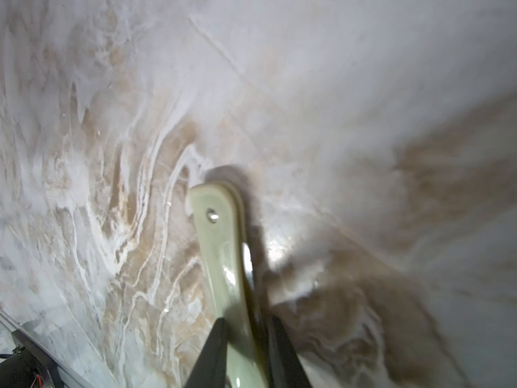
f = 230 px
Range to the sage green fruit knife at (224,250)?
Options: 0.090m | 0.047m
Answer: 0.090m
Compute the up-down displacement of the sage green fruit knife at (224,250) from the gripper's pointing axis in the gripper's own frame.
Options: 0.030m up | 0.030m down
Answer: 0.030m up
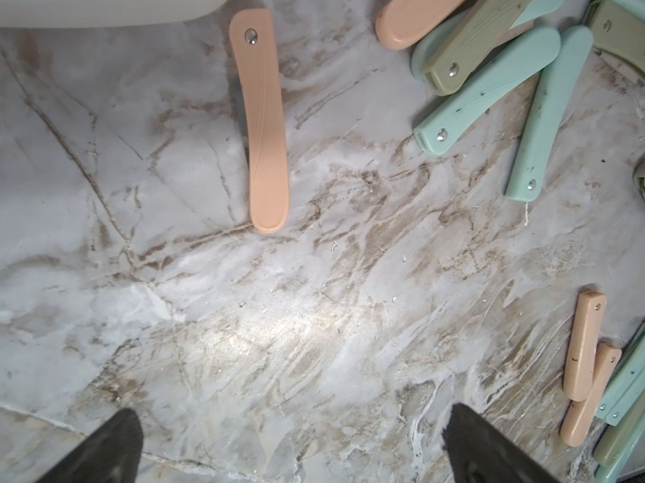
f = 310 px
Range to the lone peach knife at (264,120)?
Options: 0.153m | 0.094m
Answer: 0.153m
Compute the up-down displacement of the lone peach knife at (264,120) from the gripper's pointing axis in the gripper's own frame.
Options: 0.070m down | 0.070m up
Answer: 0.070m up
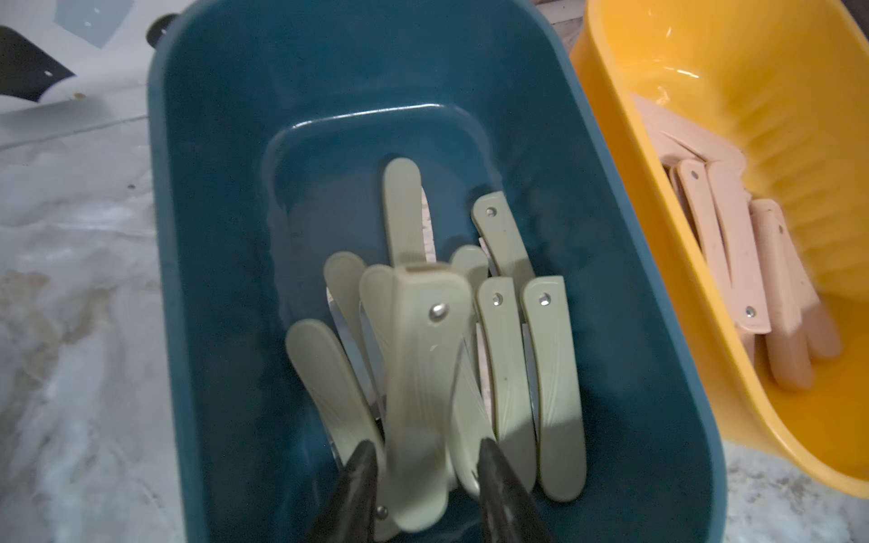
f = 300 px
Range to the sage-green folded knife at (424,367)?
Options: 0.176m | 0.105m | 0.496m | 0.295m
Answer: 0.105m
Compute the up-down displacement of the sage-green folded knife at (424,367) from the gripper's pointing axis in the gripper's own frame.
Answer: 0.016m up
